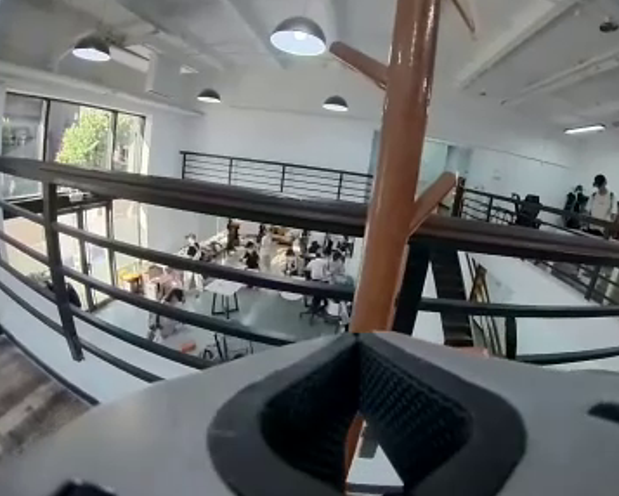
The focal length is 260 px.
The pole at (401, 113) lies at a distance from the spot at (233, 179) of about 660 centimetres.
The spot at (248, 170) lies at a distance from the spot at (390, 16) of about 450 centimetres.
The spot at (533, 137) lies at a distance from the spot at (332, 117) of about 503 centimetres.
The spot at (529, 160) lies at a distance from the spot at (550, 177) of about 73 centimetres.
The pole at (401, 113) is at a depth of 15 centimetres.
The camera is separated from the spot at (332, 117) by 548 centimetres.
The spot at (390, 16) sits 295 centimetres from the camera.
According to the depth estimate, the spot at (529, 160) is 476 centimetres from the camera.
